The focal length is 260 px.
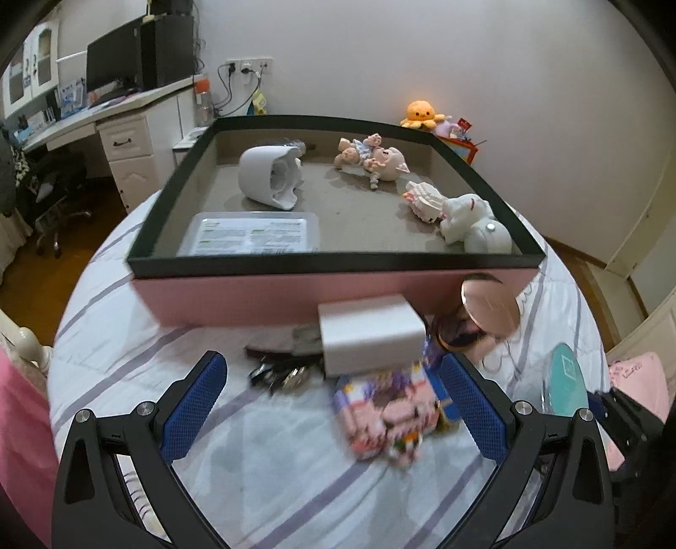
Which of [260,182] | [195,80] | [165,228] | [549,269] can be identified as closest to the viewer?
[165,228]

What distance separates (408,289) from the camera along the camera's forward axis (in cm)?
14.3

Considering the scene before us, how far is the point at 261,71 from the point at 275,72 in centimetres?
7.2

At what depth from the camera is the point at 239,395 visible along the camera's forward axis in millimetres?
121

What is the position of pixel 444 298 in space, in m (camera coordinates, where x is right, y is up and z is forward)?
(0.073, -0.013, 0.157)

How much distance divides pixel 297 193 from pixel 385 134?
0.478 ft

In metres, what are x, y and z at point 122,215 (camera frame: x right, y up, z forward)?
(-1.287, 0.385, 1.185)

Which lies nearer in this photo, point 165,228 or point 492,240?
point 165,228

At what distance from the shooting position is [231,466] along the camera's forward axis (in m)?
0.096

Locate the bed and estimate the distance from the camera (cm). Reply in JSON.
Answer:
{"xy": [127, 338], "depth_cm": 12.6}

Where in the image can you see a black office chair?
(55, 186)

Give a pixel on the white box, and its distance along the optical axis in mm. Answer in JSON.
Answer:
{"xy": [370, 334], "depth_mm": 114}

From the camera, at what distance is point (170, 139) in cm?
85.7

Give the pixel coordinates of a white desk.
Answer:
(123, 114)

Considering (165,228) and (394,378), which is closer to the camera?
(394,378)

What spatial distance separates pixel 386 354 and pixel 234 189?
0.680ft

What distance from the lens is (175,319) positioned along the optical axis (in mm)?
135

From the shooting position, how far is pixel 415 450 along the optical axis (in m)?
0.103

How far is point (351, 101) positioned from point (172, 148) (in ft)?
2.866

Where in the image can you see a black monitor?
(112, 63)

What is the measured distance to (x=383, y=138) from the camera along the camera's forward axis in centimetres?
28.7

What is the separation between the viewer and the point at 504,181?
4.196ft
